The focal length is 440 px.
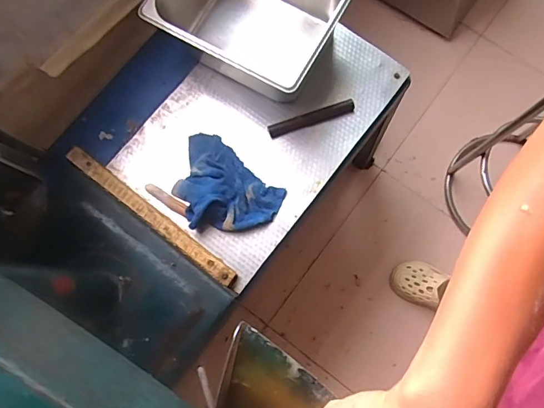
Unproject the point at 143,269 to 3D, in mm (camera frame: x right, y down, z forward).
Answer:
(-232, 119, 820)

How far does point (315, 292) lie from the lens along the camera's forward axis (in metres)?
1.346

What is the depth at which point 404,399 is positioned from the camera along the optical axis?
0.266 m

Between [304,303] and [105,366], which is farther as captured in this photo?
[304,303]

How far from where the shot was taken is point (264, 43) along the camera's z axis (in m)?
0.952

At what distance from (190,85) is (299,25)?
264 millimetres

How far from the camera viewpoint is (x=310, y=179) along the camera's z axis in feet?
2.855

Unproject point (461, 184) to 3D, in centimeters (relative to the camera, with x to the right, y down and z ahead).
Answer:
(59.8, -6.1, 135.4)

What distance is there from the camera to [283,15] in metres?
0.961

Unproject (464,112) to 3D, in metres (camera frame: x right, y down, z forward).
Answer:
(0.618, -0.296, 1.378)

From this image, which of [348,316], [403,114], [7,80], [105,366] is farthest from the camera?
[403,114]

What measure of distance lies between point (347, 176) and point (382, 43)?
0.541 metres

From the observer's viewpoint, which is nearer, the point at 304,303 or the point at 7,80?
the point at 7,80

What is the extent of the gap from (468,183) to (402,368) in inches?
23.65

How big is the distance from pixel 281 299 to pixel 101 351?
1130 mm

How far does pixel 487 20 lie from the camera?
1.483 metres

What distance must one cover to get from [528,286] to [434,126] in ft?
4.031

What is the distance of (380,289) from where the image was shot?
1314mm

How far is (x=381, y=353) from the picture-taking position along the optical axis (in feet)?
4.273

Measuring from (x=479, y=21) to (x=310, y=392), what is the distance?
59.17 inches

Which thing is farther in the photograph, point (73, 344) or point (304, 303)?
point (304, 303)

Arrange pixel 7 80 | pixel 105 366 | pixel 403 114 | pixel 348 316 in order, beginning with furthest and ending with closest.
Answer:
pixel 403 114 → pixel 348 316 → pixel 7 80 → pixel 105 366

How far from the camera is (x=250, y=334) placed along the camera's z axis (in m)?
0.442
